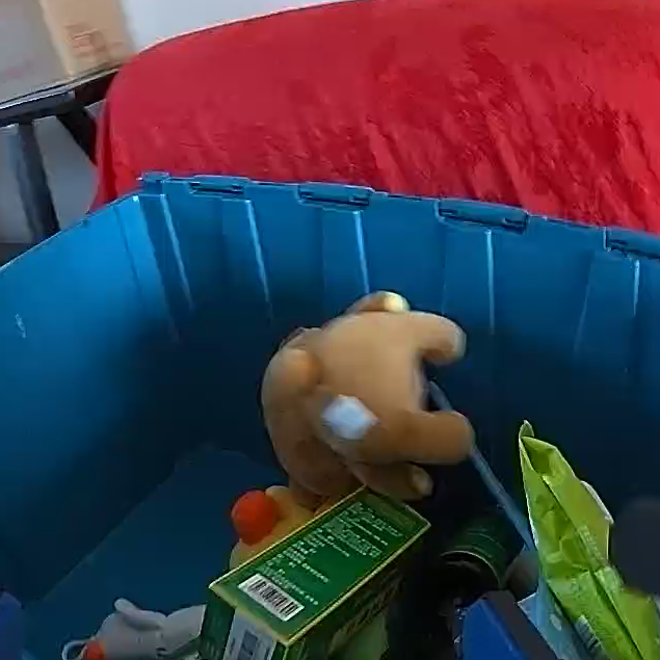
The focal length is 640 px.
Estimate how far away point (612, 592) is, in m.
0.264
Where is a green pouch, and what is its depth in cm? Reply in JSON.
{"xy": [623, 627], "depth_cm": 25.6}
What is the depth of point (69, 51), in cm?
80.7
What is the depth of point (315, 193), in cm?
45.5
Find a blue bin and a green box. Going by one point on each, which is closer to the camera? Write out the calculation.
Blue bin: at (57, 439), depth ≈ 55.9 cm
Green box: at (276, 617), depth ≈ 29.8 cm
Compare the depths: 29.8 < 55.9
Closer to the camera: green box
